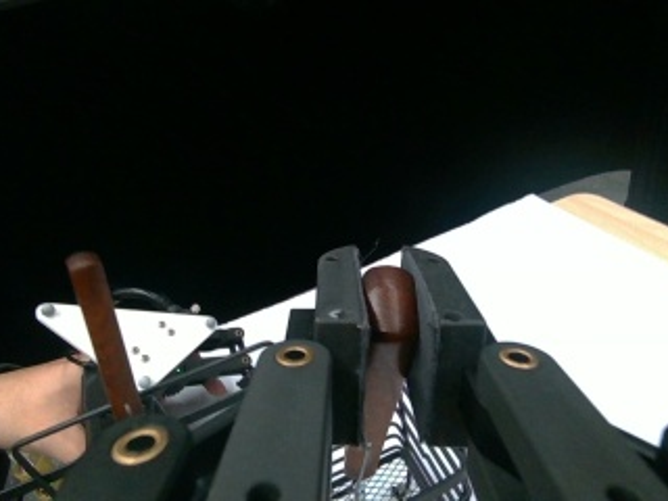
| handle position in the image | <391, 305> |
